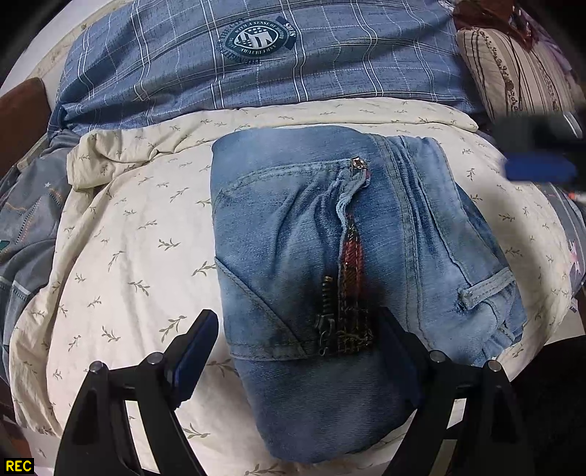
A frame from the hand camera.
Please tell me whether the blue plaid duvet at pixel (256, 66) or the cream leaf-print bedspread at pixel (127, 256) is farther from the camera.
blue plaid duvet

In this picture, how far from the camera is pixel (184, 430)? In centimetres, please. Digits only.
10.0

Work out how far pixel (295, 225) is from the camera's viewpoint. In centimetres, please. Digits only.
11.5

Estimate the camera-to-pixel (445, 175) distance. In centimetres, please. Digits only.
14.5

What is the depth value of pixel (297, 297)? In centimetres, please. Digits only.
10.4

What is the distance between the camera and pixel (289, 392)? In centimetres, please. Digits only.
9.1

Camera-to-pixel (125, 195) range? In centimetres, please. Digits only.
25.3

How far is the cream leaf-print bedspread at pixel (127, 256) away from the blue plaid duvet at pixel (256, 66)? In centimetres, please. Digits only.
38.5

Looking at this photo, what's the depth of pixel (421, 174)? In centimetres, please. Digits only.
14.3

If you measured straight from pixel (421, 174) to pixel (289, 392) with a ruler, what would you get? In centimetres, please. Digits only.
16.8

